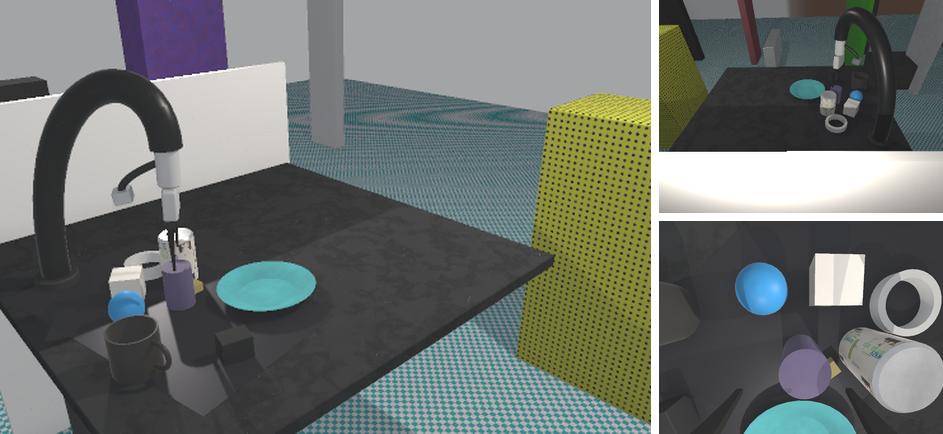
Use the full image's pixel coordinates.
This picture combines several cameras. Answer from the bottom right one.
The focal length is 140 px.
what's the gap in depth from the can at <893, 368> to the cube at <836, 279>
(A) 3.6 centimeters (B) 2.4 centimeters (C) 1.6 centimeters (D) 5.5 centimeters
(A)
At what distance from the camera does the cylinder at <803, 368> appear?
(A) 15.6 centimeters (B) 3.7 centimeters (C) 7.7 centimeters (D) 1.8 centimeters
(A)
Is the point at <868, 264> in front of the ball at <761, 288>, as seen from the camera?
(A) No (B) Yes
(A)
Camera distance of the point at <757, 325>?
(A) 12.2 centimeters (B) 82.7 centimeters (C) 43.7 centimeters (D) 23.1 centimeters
(D)
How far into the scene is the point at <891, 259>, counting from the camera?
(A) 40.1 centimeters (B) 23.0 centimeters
(B)
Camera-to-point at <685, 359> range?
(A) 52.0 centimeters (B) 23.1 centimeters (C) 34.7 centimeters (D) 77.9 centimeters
(B)
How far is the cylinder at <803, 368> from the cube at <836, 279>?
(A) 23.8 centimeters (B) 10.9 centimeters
(B)
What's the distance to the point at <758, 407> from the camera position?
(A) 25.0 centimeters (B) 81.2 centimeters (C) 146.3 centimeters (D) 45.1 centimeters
(A)
